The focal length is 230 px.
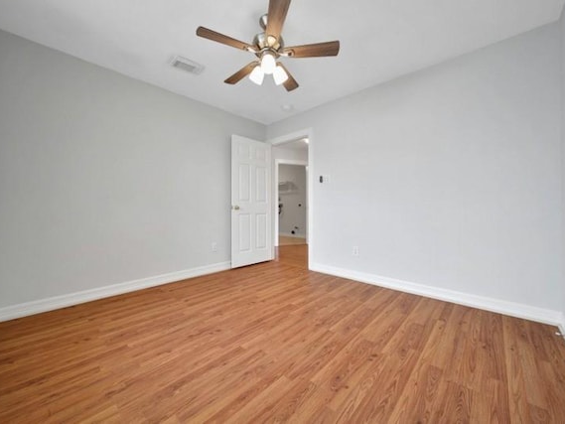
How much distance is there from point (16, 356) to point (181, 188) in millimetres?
2065

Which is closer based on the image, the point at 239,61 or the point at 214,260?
the point at 239,61

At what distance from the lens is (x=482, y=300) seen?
222cm

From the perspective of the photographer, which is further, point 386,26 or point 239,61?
point 239,61

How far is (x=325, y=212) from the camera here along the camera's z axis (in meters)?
3.34

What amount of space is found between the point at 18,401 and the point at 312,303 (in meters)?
1.98

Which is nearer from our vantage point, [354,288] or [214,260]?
[354,288]

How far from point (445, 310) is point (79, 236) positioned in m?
3.57

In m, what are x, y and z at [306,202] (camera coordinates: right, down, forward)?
(0.71, -0.31, 7.13)

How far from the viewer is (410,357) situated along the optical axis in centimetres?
149

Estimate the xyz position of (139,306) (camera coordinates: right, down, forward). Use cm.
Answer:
(-138, 90, 214)

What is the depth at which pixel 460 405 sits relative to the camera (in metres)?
1.14

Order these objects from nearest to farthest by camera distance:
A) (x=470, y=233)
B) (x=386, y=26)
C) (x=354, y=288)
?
(x=386, y=26) < (x=470, y=233) < (x=354, y=288)

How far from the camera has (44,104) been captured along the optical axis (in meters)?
2.00

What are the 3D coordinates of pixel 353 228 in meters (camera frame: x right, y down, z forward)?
(0.92, 0.22, 3.08)

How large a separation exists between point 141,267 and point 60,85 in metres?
1.98

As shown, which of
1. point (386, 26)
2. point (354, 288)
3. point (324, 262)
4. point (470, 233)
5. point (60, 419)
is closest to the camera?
point (60, 419)

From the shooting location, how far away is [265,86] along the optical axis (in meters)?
2.86

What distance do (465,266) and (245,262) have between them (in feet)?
8.93

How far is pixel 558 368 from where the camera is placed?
1.41 m

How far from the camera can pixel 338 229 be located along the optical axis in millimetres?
3211

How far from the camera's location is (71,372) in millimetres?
1263

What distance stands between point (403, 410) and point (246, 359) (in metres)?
0.84
